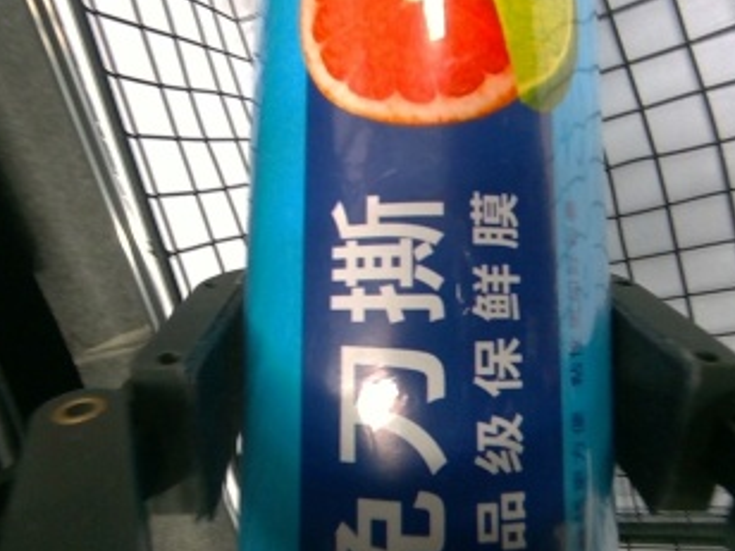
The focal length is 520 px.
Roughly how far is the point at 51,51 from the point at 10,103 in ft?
0.727

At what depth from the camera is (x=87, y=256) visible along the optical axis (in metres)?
1.350

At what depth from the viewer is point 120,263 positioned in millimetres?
1312

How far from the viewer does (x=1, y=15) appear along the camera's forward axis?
1.250m

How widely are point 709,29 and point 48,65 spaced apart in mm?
1471

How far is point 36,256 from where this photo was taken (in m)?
1.417

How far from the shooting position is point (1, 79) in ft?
4.293

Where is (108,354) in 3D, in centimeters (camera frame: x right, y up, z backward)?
(-70.8, -21.5, -139.9)

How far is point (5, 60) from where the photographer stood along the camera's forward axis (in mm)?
1283

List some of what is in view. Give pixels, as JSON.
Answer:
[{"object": "blue box", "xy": [425, 285]}]

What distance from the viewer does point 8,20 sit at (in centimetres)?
124.6

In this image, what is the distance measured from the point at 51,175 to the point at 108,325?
420 mm

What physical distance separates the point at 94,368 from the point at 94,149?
0.599 meters

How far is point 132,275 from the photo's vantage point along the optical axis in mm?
1305

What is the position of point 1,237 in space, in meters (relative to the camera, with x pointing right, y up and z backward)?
(-0.971, 0.102, -1.346)
